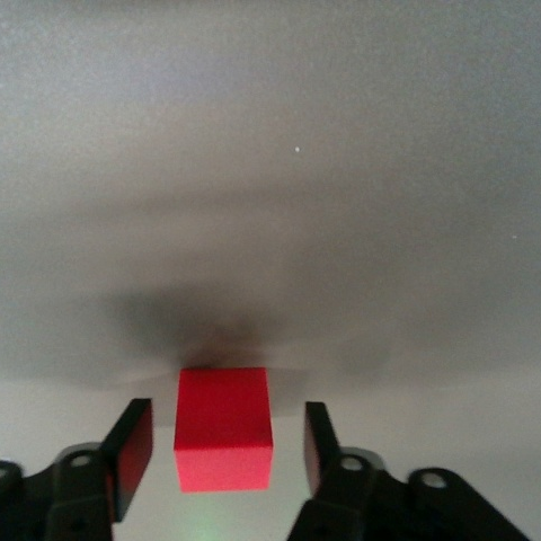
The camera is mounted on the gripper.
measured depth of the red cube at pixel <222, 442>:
13 centimetres.
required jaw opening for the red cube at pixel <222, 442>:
3 centimetres.
